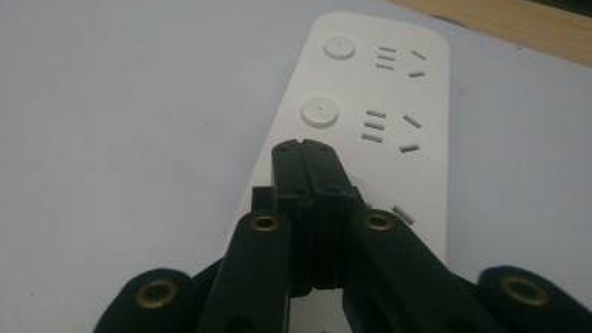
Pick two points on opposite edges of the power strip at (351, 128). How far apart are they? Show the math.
True size ≈ 6.7 cm
Edges: (276, 116), (447, 144)
Size in the image = sqrt((447 - 276)^2 + (144 - 116)^2) = 173 px
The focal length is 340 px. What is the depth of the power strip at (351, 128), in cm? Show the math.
Depth = focal length * true size / size in the image = 340 * 6.7 / 173 = 13.2 cm
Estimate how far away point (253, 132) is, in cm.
16.8
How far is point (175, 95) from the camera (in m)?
0.182
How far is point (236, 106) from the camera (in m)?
0.178
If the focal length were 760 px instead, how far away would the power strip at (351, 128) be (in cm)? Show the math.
Depth = focal length * true size / size in the image = 760 * 6.7 / 173 = 29.4 cm
